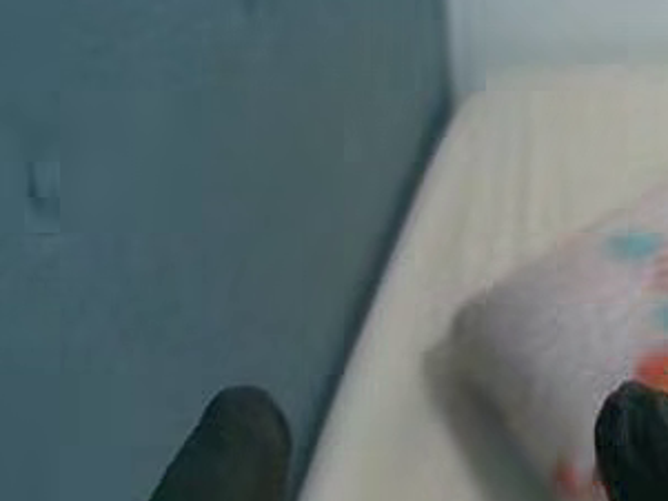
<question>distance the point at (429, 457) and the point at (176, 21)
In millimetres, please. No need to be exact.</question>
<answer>299 millimeters.</answer>
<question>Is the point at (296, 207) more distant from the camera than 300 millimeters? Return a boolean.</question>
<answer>True</answer>
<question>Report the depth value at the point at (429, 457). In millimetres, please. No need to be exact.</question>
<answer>557 millimeters.</answer>
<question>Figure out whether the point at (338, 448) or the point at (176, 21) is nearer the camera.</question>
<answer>The point at (176, 21).</answer>
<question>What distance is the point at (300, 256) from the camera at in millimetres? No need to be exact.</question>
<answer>578 millimeters.</answer>
